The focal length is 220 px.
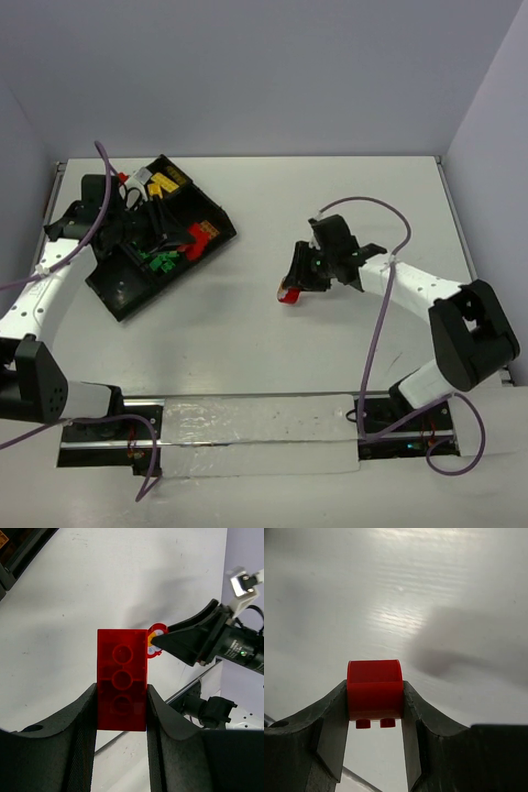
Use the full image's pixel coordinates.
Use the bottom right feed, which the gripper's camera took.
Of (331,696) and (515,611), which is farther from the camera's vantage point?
(515,611)

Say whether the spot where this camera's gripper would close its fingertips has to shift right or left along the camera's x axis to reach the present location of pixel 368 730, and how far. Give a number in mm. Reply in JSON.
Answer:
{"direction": "left", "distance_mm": 21}

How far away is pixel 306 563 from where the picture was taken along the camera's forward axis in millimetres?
222

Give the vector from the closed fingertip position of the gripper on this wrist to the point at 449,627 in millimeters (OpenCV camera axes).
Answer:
(56, -44, 27)

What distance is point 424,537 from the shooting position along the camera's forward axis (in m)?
0.160

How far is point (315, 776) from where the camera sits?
0.234 ft

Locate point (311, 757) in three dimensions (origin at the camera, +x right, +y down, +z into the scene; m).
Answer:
(-0.027, 0.031, 0.066)

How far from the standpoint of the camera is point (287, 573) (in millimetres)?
241

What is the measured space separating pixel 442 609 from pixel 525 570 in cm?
5.9

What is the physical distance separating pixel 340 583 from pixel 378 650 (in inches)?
3.01

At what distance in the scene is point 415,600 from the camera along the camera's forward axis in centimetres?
18.1

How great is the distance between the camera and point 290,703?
34.3cm

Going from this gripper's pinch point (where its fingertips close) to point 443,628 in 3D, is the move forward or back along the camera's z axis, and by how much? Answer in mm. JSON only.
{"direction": "forward", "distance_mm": 30}

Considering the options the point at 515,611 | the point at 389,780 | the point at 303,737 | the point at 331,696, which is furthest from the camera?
the point at 389,780

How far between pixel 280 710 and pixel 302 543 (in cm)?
28.3

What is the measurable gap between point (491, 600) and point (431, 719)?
111 mm

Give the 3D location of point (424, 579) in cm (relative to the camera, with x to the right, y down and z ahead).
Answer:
(2.2, -6.4, 17.2)

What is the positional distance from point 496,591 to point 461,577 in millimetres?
27

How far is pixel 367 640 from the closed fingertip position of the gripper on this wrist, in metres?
0.082

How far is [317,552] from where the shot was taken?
0.210 meters

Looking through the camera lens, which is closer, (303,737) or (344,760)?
(303,737)

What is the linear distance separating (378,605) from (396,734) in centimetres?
14.6

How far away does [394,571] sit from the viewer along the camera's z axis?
18.1 centimetres

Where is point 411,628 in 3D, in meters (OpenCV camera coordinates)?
(0.013, -0.028, 0.192)

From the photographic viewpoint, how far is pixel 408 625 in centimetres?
19.2

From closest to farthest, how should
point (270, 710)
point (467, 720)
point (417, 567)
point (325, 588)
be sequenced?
point (417, 567) < point (467, 720) < point (325, 588) < point (270, 710)

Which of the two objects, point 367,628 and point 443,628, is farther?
point 367,628
